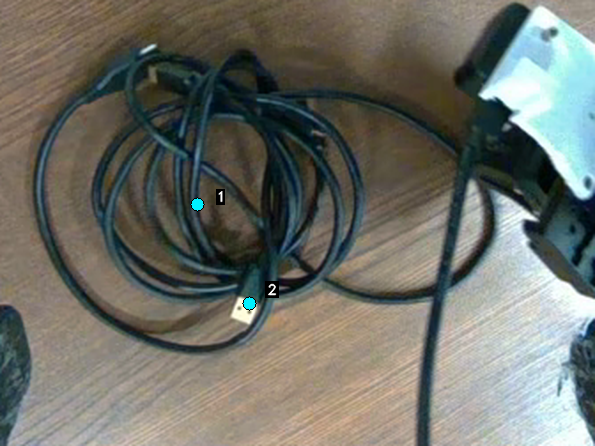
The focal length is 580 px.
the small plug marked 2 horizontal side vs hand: Left
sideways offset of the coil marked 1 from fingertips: Left 6.8 centimeters
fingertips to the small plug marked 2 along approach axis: 19.0 centimeters
